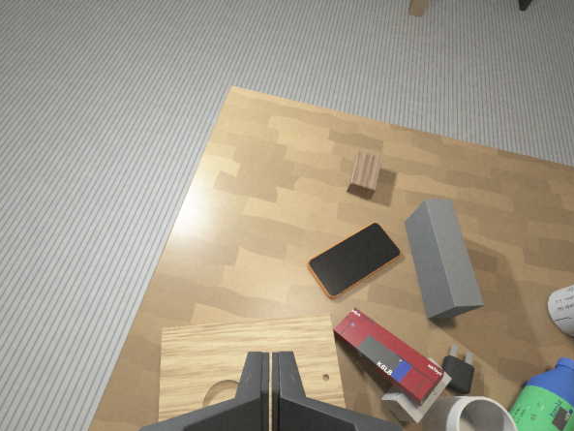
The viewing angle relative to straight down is 29°.
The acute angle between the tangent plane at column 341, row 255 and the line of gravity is 90°.
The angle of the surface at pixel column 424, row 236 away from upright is 0°.
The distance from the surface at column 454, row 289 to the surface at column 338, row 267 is 0.16 m.
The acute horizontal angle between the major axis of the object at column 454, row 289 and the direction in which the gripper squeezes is 87°.
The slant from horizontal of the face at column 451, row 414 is 90°.
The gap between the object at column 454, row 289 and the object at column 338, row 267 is 0.02 m.
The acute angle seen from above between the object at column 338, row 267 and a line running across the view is 33°.
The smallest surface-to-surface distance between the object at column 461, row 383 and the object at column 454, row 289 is 0.04 m.
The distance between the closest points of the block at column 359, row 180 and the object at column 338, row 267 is 0.05 m.
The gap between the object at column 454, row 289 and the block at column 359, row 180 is 0.07 m.
